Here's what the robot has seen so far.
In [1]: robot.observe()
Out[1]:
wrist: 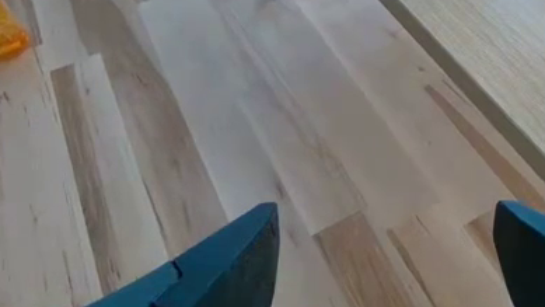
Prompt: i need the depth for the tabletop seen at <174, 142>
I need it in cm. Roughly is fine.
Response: around 36 centimetres

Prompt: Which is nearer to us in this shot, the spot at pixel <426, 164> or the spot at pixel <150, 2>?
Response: the spot at pixel <426, 164>

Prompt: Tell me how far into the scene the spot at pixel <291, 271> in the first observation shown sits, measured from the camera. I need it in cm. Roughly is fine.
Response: around 29 centimetres

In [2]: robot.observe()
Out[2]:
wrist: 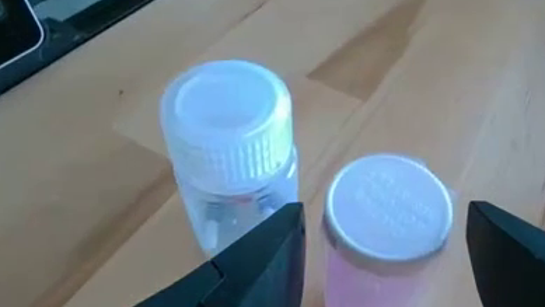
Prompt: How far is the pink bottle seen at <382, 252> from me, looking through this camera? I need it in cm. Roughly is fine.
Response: around 8 centimetres

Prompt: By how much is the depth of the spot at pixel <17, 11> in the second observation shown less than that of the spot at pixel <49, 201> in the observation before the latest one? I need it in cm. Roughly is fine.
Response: 15 centimetres

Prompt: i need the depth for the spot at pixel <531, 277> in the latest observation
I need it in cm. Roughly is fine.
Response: around 7 centimetres

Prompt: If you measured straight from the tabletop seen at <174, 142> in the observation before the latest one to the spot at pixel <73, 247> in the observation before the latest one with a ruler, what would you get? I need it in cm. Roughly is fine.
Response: around 10 centimetres

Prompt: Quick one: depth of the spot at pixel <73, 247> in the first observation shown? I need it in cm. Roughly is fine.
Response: around 33 centimetres

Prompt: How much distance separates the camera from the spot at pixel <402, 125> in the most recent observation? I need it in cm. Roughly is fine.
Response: around 19 centimetres

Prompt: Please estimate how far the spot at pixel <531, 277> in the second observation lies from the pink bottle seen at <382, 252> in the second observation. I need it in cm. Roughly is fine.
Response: around 3 centimetres

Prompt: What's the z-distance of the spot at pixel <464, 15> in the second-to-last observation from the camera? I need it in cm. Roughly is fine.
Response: around 19 centimetres

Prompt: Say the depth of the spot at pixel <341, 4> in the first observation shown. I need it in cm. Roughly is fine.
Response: around 42 centimetres

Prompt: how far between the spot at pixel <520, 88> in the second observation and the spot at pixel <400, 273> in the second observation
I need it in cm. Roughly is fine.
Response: around 16 centimetres

